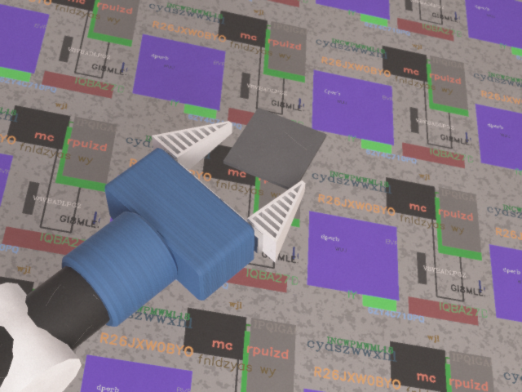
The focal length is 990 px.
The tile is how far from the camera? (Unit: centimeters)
82.4
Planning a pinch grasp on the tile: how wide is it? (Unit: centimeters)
6.4
